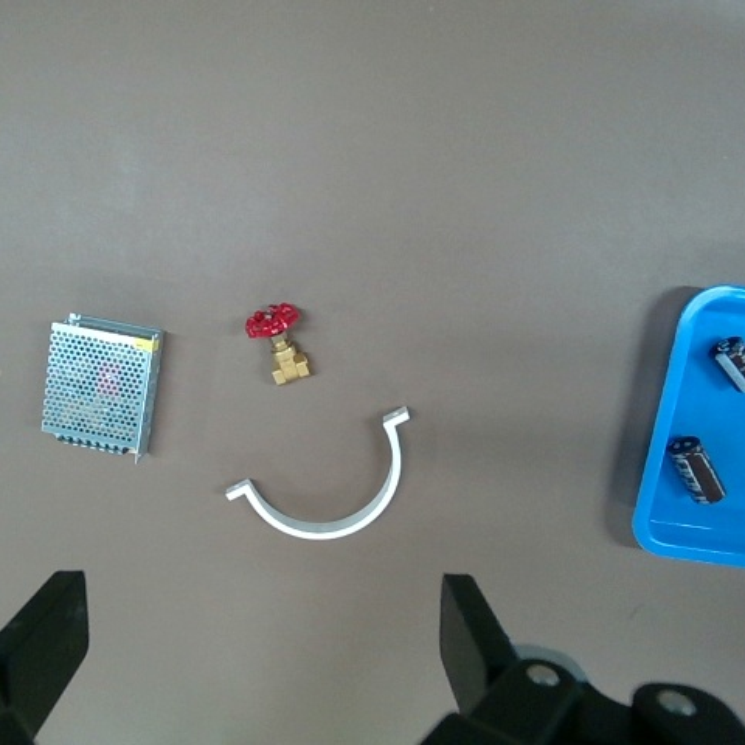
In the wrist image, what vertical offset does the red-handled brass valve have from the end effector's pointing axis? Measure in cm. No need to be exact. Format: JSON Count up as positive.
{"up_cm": 8}
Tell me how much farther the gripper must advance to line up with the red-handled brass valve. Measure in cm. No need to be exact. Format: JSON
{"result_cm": 40}
